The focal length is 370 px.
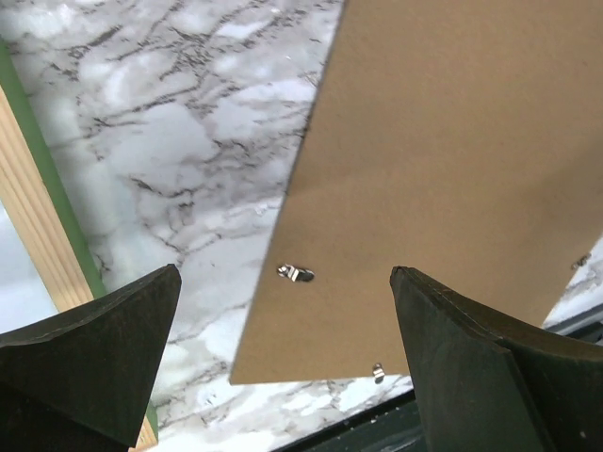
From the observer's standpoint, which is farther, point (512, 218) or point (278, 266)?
point (512, 218)

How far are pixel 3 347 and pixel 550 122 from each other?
29.1cm

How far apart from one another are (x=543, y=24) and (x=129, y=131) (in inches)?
8.73

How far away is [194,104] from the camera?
0.16 meters

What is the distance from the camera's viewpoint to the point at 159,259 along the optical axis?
184 mm

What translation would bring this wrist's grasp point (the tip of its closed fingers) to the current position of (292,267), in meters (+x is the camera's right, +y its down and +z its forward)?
(0.000, 0.003, 0.066)

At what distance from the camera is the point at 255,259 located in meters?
0.20

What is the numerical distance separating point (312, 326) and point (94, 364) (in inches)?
6.69

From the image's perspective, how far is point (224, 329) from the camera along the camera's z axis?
220 millimetres

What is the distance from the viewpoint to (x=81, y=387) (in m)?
0.08

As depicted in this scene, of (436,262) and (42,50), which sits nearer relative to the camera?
(42,50)

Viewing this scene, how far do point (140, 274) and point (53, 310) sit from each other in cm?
4.2

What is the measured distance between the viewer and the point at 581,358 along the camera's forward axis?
5.5 cm

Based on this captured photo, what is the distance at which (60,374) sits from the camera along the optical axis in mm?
75

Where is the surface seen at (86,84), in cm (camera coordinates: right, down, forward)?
(-8.3, -5.6, 13.9)

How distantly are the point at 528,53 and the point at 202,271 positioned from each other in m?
0.22

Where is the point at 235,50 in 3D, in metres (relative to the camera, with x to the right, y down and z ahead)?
(-0.029, -0.075, 0.152)

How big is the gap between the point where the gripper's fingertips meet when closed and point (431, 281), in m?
0.06

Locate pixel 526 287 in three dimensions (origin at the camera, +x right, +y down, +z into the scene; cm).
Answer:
(19.3, 5.0, 31.8)

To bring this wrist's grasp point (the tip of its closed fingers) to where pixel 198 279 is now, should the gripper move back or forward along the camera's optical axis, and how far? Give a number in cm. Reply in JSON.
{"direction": "forward", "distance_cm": 4.8}

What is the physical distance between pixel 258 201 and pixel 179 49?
0.08m

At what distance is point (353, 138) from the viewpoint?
191 millimetres

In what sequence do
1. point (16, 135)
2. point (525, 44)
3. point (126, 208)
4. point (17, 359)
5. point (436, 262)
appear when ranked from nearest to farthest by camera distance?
1. point (17, 359)
2. point (16, 135)
3. point (126, 208)
4. point (525, 44)
5. point (436, 262)

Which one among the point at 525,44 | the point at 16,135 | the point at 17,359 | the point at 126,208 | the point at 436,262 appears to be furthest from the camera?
the point at 436,262

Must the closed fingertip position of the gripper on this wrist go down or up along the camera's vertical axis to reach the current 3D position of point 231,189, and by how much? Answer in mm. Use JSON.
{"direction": "up", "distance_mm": 39}

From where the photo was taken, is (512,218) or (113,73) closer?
(113,73)

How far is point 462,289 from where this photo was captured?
0.29 metres
